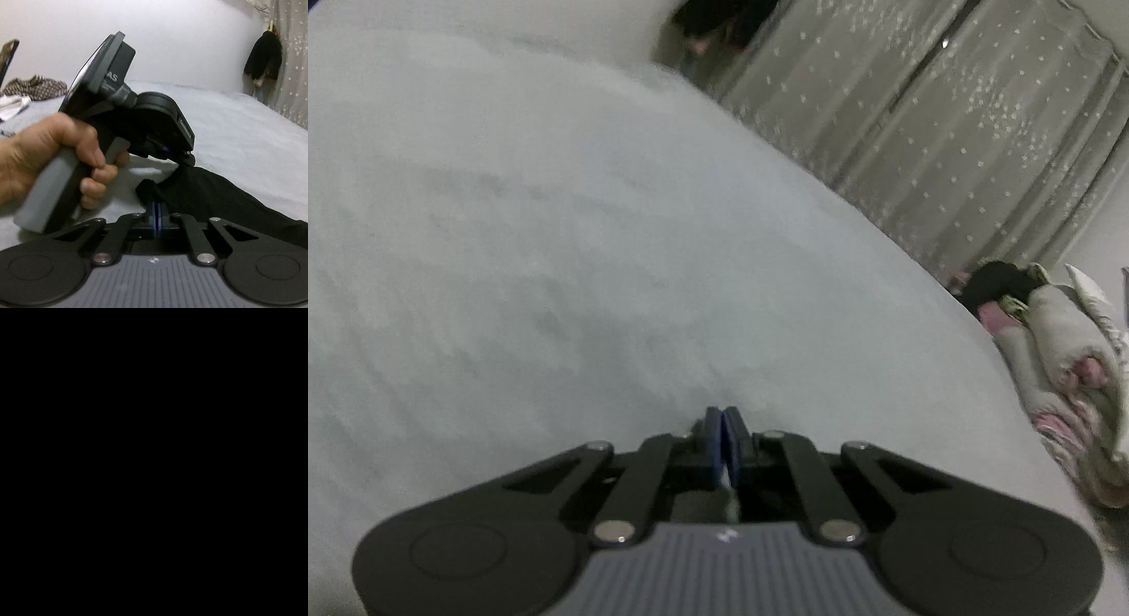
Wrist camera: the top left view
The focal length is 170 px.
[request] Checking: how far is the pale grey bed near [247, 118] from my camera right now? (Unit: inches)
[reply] Looks like 23.1 inches.
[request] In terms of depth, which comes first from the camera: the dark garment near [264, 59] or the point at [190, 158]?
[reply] The point at [190, 158] is the nearer one.
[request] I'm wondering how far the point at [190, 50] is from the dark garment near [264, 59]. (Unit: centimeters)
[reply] Best guess: 100.7 centimeters.
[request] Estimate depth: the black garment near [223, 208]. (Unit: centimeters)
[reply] 17.1 centimeters or so.
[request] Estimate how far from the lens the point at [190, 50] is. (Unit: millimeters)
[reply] Maybe 1636 millimeters.
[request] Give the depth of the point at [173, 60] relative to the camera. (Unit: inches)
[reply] I'd estimate 64.7 inches.
